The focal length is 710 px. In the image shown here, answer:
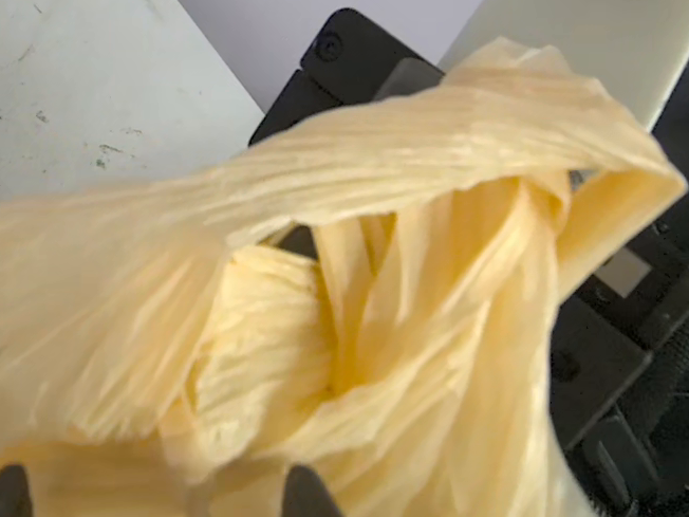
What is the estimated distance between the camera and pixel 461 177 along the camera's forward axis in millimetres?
115

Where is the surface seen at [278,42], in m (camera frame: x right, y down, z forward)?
(-0.074, -0.225, 0.780)

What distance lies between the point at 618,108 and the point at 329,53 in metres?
0.082

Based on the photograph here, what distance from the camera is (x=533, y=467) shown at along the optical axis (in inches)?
4.60

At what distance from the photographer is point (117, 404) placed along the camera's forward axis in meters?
0.095

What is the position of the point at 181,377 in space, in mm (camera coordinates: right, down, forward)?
(-23, 15, 98)

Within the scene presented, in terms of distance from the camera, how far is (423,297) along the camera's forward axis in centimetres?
11.7

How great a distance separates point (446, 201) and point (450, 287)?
0.042ft

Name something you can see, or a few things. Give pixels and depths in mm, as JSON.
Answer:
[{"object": "twisted handle strips", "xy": [279, 343], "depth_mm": 112}]

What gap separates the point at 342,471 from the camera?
0.377 feet

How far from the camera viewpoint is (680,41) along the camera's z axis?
0.163 m

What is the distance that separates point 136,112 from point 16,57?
0.113 metres

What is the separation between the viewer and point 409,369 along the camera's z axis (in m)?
0.114

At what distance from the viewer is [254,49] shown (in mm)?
793
